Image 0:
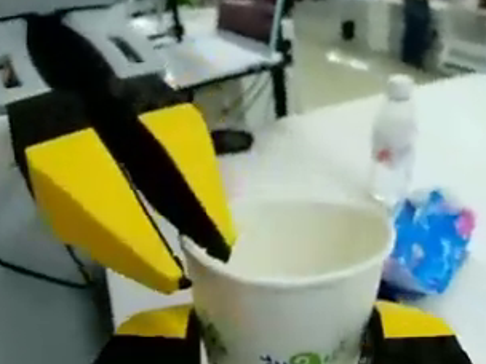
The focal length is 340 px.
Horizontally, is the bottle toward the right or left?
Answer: Right.
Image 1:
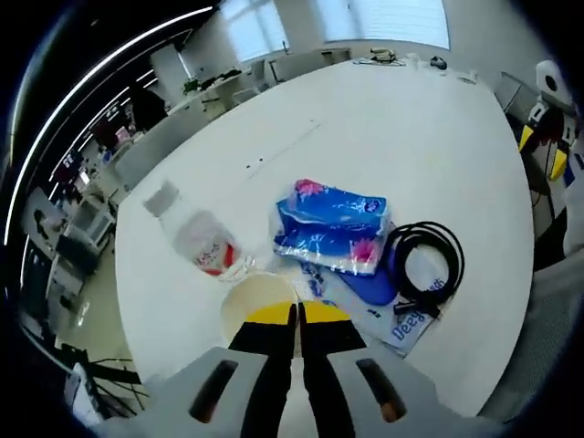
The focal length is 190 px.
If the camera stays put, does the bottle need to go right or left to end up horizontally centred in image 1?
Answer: Right.
